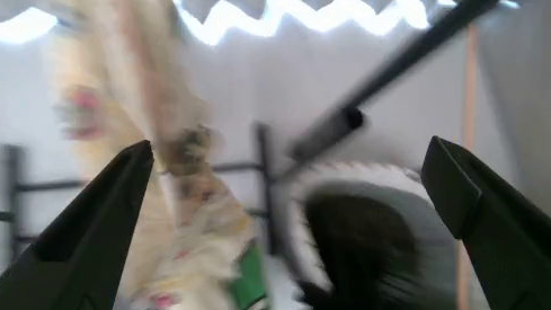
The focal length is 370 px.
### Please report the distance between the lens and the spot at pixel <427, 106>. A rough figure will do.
51 in from the camera.

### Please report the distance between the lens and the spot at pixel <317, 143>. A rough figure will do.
21 in from the camera.

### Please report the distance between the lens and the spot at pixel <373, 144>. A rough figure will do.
48 in from the camera.

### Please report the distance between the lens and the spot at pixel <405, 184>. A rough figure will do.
32 in from the camera.

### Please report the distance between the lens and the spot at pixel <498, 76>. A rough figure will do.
52 in from the camera.

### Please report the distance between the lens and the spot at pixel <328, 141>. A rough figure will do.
19 in from the camera.

